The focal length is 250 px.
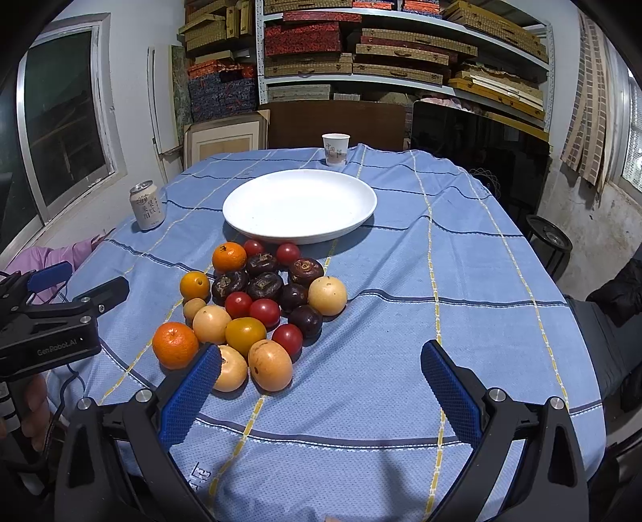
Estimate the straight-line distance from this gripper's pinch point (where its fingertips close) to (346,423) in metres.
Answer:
0.092

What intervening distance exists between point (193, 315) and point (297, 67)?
1510mm

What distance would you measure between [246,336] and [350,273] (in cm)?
15.5

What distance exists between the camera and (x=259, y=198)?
447mm

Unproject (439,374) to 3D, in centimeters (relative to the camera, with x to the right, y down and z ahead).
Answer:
(4.7, 4.0, 8.5)

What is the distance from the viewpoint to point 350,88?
1192 millimetres

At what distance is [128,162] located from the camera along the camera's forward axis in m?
1.031

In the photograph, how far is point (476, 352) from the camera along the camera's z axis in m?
0.212

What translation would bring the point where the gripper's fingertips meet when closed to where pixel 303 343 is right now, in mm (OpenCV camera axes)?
(-19, 29, 97)

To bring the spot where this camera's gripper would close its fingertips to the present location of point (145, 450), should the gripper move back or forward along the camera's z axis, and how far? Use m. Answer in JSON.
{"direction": "back", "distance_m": 0.090}

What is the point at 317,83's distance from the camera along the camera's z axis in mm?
1180

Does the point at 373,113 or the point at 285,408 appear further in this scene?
the point at 373,113

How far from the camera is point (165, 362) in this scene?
0.183 meters

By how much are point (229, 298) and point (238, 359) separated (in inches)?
2.97

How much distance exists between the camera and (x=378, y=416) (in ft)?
0.566

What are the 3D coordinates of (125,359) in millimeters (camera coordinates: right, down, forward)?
(-222, 96, 200)

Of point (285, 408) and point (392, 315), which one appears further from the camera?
point (392, 315)

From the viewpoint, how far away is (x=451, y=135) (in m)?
1.094

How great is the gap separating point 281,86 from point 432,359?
166.0 centimetres

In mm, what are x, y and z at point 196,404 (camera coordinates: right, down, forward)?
(-49, 51, 77)

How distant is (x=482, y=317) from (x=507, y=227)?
256mm

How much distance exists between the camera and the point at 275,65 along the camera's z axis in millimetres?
1074

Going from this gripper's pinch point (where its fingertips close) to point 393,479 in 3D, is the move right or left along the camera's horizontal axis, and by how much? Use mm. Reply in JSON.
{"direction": "right", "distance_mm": 51}

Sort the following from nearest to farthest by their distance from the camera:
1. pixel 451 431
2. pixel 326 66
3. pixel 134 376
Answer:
pixel 451 431 < pixel 134 376 < pixel 326 66

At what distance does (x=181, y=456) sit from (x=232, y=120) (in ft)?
5.573

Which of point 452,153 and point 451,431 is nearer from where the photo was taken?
point 451,431

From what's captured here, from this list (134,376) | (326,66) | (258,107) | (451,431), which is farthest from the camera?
(258,107)
